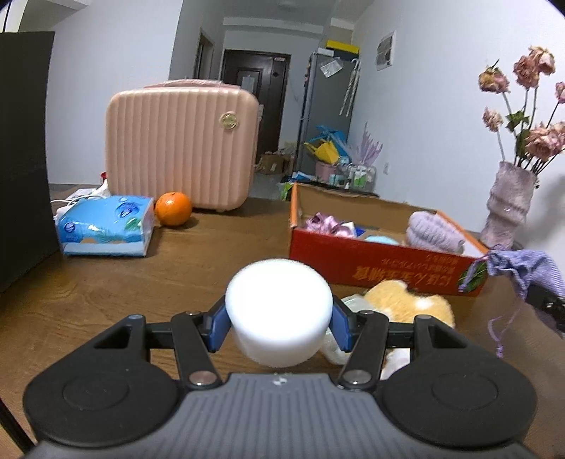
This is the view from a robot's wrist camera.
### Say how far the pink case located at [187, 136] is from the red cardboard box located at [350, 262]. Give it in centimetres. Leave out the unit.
34.8

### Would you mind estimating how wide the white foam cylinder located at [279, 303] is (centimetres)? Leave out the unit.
5.2

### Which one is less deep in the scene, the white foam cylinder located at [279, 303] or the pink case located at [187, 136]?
white foam cylinder

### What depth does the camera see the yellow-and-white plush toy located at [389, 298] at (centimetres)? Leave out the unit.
24.5

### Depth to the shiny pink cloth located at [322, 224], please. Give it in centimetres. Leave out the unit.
40.5

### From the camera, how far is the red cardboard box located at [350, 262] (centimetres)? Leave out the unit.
32.4

